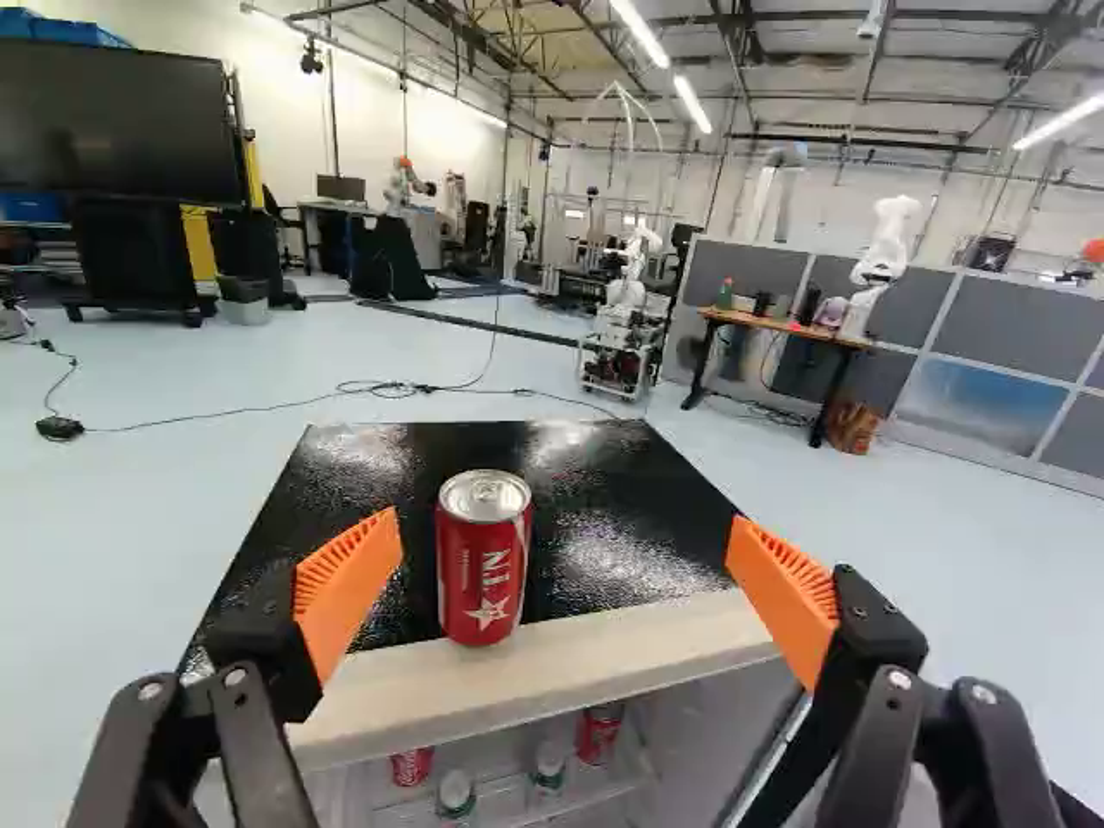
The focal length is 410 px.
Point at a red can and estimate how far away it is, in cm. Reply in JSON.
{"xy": [485, 504], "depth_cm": 28.2}
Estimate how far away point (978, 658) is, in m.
1.342
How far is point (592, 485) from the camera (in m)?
0.482
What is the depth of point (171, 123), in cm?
250.8
